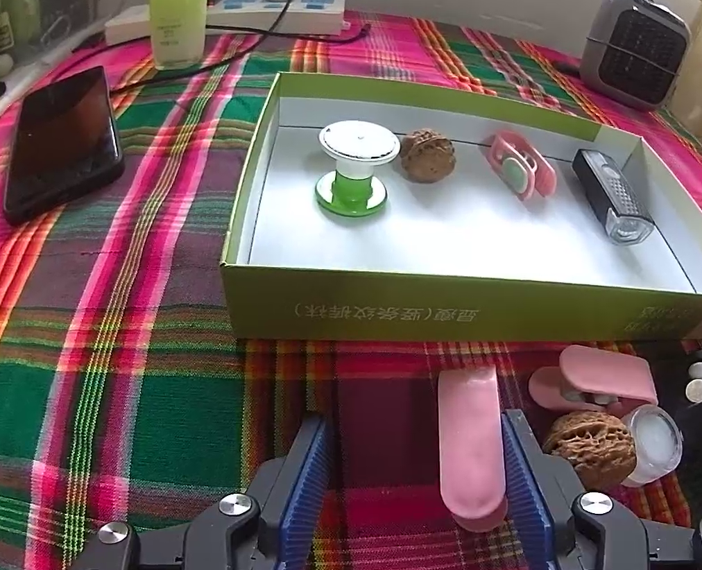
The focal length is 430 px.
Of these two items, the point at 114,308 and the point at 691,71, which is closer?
the point at 114,308

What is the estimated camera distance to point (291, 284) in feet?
0.401

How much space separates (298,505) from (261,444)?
44mm

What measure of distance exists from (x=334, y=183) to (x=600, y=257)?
0.138 m

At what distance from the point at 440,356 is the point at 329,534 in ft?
0.238

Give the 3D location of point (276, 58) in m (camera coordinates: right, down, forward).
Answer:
(-0.065, -0.182, 0.307)

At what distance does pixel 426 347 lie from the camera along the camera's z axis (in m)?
0.149

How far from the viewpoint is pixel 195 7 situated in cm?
26.7

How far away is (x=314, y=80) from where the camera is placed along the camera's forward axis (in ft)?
0.703

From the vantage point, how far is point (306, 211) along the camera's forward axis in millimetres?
187

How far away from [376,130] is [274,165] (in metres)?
0.058

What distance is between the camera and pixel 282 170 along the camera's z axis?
206 millimetres

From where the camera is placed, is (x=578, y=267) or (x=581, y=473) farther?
(x=578, y=267)

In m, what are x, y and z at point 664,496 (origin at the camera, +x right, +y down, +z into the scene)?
(0.114, 0.078, 0.113)

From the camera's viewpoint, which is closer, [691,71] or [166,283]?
[166,283]

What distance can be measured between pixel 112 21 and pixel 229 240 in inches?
16.13

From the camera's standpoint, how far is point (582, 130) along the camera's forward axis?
232mm

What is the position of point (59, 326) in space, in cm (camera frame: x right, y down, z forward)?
(-11.7, 1.4, 14.0)

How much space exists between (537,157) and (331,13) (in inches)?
10.54

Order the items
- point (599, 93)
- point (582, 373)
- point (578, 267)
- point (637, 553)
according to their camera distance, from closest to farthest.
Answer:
point (637, 553) → point (582, 373) → point (578, 267) → point (599, 93)

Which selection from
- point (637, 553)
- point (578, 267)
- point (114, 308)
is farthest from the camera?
point (578, 267)

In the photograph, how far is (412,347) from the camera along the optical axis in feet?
0.488

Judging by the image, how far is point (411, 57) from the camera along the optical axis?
34.3 centimetres
